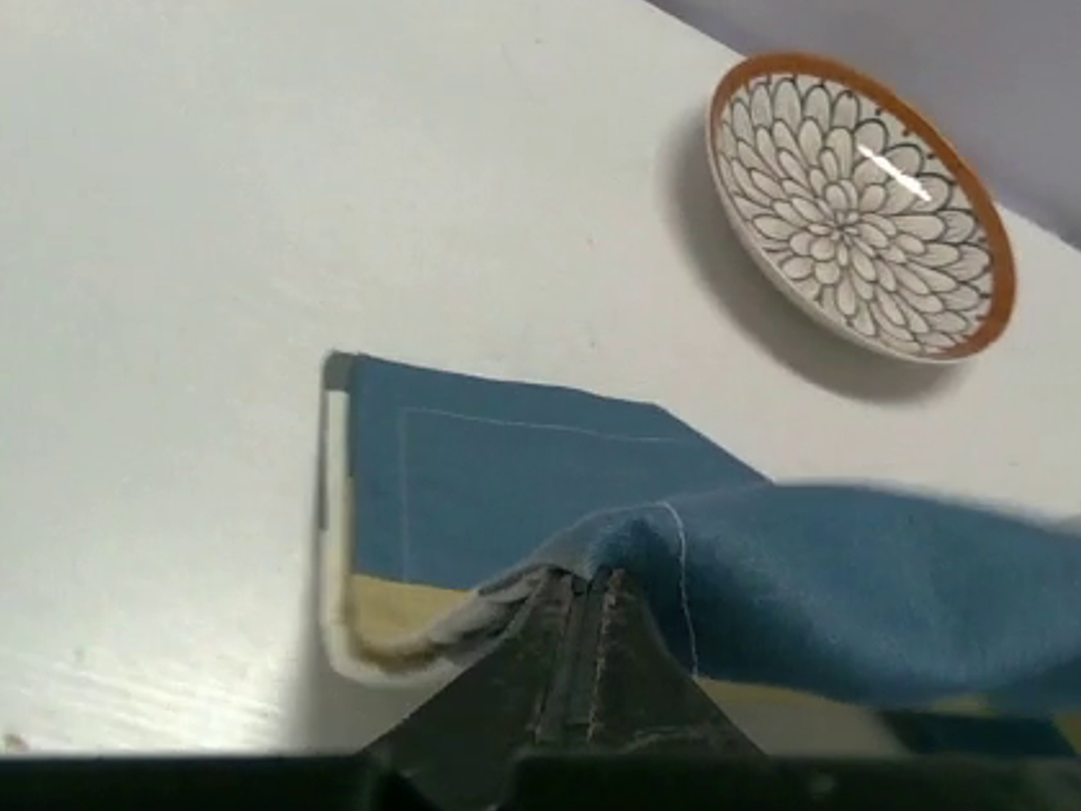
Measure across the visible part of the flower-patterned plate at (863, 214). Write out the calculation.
Physical span ≈ 20.5 cm
Opposite edges: (718, 85), (997, 333)
Span in pixels = √((997 - 718)² + (333 - 85)²) = 373 px
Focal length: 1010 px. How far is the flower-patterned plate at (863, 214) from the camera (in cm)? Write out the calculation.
Distance = focal length · physical span / span in pixels = 1010 · 20.5 / 373 = 55.5 cm
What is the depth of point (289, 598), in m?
0.351
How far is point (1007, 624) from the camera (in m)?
0.167
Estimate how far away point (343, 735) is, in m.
0.338
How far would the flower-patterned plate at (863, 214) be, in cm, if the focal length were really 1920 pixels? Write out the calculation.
Distance = focal length · physical span / span in pixels = 1920 · 20.5 / 373 = 105.5 cm
